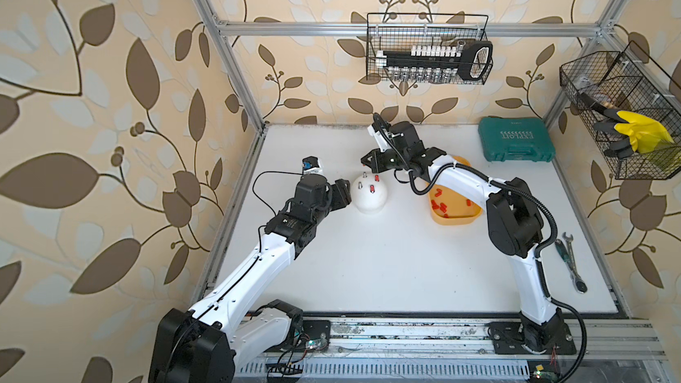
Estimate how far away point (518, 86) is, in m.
1.127
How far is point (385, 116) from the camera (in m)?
1.229
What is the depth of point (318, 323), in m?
0.764
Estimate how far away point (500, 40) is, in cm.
97.5
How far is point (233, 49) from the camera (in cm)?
101.3
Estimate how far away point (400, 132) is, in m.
0.749
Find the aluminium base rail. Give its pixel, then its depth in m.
(354, 348), 0.737 m
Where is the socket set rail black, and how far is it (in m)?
(472, 60), 0.856 m
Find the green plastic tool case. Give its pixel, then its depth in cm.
(503, 139), 112.5 cm
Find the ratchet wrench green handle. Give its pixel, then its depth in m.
(565, 248), 0.893 m
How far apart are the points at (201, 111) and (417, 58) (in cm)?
66.8
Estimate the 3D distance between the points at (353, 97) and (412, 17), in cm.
38.1
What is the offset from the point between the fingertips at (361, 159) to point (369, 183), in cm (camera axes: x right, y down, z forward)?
2.4, 7.1, -2.6
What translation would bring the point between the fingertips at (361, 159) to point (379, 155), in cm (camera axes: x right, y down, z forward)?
5.6, -1.4, -9.0
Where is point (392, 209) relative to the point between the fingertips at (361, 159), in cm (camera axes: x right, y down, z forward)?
9.6, 16.5, 6.2
